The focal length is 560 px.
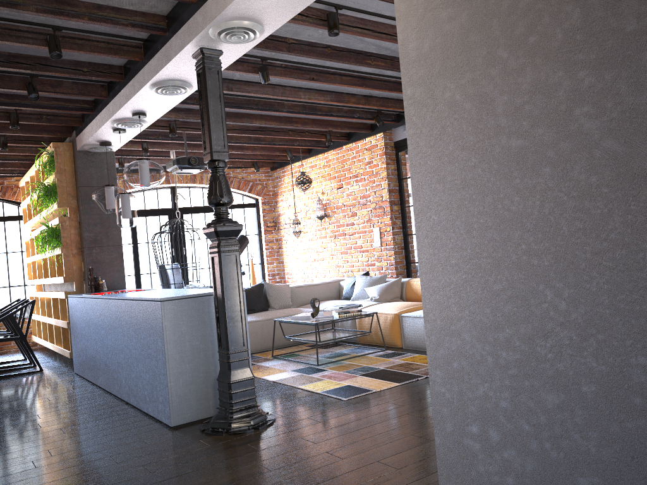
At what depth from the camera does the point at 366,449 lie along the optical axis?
2903 mm

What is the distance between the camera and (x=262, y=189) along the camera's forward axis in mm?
9722

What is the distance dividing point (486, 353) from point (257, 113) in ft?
17.2

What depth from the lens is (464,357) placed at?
1.85 metres

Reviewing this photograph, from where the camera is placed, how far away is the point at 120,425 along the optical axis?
3.79 metres

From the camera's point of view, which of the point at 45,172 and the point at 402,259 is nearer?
the point at 45,172

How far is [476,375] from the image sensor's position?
181 cm

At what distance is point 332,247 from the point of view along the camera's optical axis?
8.51m

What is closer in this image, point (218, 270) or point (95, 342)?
point (218, 270)

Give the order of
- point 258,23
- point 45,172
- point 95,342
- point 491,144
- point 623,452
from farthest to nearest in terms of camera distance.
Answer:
1. point 45,172
2. point 95,342
3. point 258,23
4. point 491,144
5. point 623,452

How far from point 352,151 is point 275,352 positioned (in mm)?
3250

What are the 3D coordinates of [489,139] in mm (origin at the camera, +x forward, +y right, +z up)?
(1708, 507, 326)

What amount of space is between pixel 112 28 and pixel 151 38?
10.5 inches

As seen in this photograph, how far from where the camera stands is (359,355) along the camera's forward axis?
5.38 m

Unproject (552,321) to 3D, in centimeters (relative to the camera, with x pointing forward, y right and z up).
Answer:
(157, 64, -21)

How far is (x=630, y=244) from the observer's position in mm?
1388

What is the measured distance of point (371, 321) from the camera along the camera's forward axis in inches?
220

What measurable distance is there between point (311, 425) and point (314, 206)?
569 cm

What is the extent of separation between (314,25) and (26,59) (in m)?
2.20

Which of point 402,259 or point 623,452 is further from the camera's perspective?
point 402,259

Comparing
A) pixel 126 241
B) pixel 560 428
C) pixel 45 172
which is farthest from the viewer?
pixel 126 241

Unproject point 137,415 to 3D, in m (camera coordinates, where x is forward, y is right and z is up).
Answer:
(4.00, -1.33, -1.21)

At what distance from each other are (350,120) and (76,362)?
4323 mm
